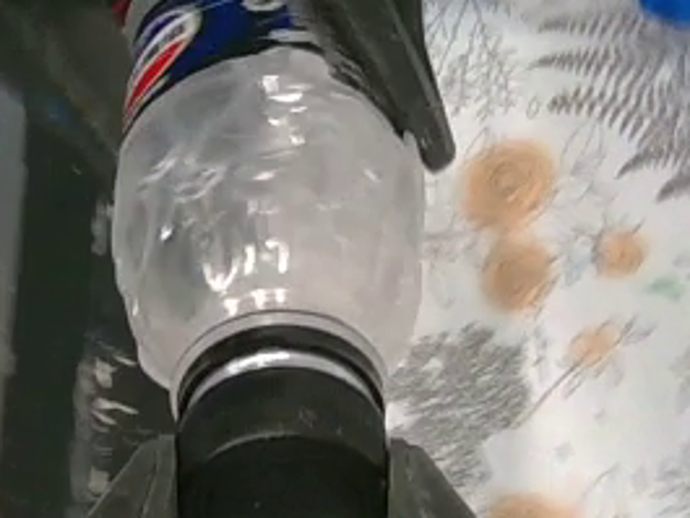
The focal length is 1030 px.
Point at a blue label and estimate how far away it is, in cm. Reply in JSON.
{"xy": [238, 11], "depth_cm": 18.8}
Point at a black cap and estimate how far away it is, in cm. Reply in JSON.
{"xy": [285, 441], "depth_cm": 13.2}
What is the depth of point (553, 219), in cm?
39.6
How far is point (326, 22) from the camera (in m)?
0.190
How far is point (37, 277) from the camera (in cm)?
51.9
